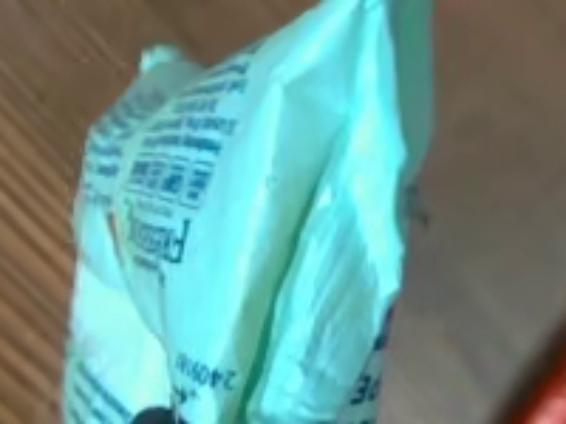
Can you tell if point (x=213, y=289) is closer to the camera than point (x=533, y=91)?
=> yes
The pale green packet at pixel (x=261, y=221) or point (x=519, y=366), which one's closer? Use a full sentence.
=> Between point (x=519, y=366) and the pale green packet at pixel (x=261, y=221), the one more in the foreground is the pale green packet at pixel (x=261, y=221).
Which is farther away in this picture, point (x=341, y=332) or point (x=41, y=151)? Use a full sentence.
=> Measured from the camera, the farther of point (x=341, y=332) and point (x=41, y=151) is point (x=41, y=151).
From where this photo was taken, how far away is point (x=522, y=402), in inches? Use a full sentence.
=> From where the picture was taken, point (x=522, y=402) is about 9.5 inches away.
